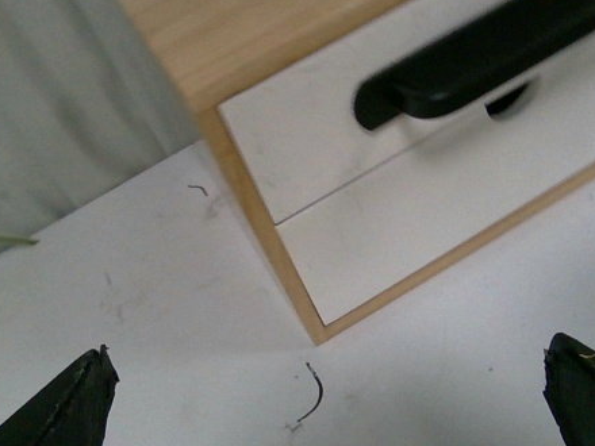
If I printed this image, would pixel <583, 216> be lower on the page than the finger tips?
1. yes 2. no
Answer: 2. no
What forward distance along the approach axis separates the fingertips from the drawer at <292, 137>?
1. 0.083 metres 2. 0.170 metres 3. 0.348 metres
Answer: 2. 0.170 metres
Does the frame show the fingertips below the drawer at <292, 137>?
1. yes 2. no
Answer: 1. yes
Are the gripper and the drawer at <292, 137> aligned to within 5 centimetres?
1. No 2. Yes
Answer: 2. Yes
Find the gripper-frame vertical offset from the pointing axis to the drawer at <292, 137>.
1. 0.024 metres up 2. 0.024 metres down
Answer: 2. 0.024 metres down
